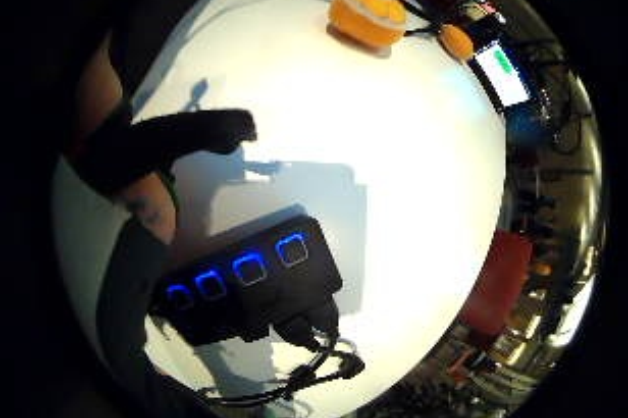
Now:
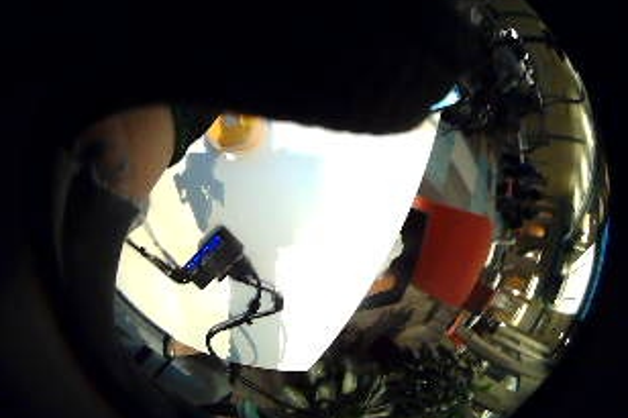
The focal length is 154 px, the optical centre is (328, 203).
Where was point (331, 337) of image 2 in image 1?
[398, 372]
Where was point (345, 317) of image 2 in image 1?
[428, 340]
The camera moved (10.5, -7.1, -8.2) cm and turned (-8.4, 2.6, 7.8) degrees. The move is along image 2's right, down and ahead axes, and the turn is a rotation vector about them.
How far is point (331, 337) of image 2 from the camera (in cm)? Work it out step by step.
In image 1: (398, 372)
Lens distortion: too large to triangulate
Depth by eye ≈ 23.2 cm
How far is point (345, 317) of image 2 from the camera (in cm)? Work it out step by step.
In image 1: (428, 340)
Lens distortion: too large to triangulate
Depth by eye ≈ 23.1 cm
